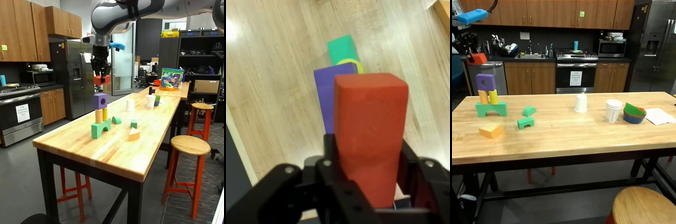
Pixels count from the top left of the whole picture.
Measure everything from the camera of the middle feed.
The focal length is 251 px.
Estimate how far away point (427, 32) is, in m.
0.41
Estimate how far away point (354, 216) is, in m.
0.08
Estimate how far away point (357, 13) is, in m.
0.43
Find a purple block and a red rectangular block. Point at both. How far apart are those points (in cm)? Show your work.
Purple block: at (323, 92), depth ≈ 24.0 cm
Red rectangular block: at (369, 116), depth ≈ 13.1 cm
Offset across the image ≈ 3.4 cm
Depth offset = 24.0 - 13.1 = 10.9 cm
Straight-line distance = √(offset across the image² + depth offset²) = √(3.4² + 10.9²) = 11.4 cm
